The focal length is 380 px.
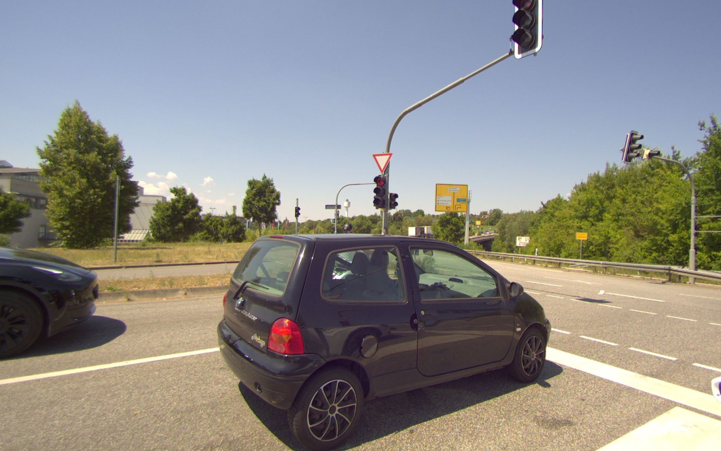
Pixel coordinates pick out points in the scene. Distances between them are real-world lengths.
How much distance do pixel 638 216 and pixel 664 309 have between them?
2554 centimetres

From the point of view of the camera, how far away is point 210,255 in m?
17.6

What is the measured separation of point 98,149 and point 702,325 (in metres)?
27.6

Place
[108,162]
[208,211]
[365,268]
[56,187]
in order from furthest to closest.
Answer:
[208,211] > [108,162] > [56,187] > [365,268]

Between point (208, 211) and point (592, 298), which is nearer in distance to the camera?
point (592, 298)

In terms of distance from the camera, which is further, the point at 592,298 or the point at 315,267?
the point at 592,298

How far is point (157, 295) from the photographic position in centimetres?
742

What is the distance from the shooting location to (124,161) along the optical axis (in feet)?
79.2

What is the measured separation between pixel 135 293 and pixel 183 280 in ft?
4.01

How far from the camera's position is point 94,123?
23033 millimetres

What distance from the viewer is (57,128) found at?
21774 millimetres

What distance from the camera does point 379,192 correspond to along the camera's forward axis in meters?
14.0

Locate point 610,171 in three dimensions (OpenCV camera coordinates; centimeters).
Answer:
(2732, -563, 4163)

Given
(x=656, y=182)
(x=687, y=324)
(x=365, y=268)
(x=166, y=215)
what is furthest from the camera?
(x=166, y=215)

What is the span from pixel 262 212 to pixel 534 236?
39.2 m

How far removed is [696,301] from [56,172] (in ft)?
98.1

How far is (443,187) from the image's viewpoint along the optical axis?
163 ft

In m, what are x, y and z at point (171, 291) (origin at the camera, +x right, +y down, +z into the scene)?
(-3.80, 1.29, 7.67)

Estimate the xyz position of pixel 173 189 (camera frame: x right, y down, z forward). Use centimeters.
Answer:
(-2017, -372, 4114)

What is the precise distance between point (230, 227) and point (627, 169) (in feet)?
154

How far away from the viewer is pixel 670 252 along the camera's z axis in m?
26.7

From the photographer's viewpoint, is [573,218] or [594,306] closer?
[594,306]

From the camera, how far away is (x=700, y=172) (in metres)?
25.6
